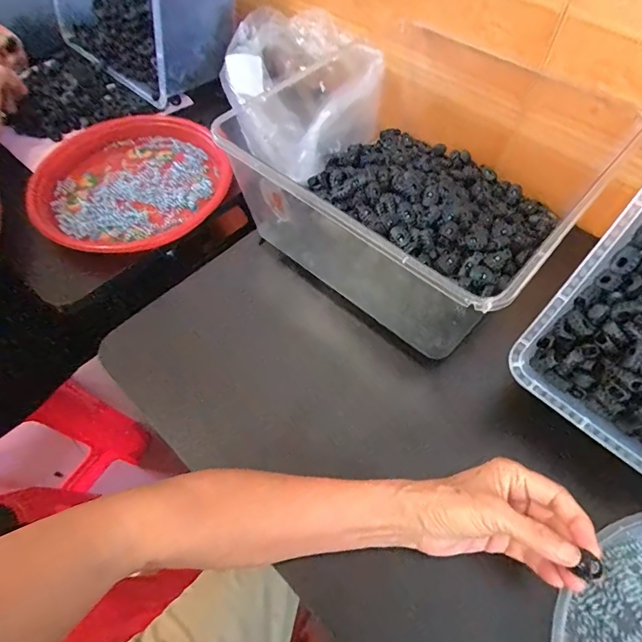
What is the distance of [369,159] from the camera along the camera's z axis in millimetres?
511

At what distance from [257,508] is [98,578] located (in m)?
0.106

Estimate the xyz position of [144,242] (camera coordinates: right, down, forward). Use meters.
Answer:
(-0.202, -0.090, 0.491)

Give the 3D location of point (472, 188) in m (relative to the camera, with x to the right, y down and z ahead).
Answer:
(0.177, -0.155, 0.502)

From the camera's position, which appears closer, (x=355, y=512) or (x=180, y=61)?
(x=355, y=512)

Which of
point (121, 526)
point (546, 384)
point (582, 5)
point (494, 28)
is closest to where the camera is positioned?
point (121, 526)

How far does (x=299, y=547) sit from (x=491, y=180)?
1.489 feet

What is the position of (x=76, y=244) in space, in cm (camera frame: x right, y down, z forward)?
(-27.1, -8.4, 47.5)

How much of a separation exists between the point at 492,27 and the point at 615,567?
0.527 m

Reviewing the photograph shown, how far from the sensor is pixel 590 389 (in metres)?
0.339

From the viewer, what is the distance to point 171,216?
0.525 meters

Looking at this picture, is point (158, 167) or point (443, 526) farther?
point (158, 167)

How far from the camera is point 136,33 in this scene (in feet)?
2.204

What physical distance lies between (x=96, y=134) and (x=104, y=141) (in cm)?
1.3

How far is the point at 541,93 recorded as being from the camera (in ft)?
1.527

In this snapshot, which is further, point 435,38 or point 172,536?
point 435,38

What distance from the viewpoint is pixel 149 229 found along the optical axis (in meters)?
0.508

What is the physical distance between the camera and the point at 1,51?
62.4cm

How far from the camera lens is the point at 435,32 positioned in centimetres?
50.7

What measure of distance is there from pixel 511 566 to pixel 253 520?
19.8 centimetres

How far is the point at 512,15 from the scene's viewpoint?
1.458 feet

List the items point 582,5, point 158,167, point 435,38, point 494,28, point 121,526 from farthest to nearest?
point 158,167, point 435,38, point 494,28, point 582,5, point 121,526

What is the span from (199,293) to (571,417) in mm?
379
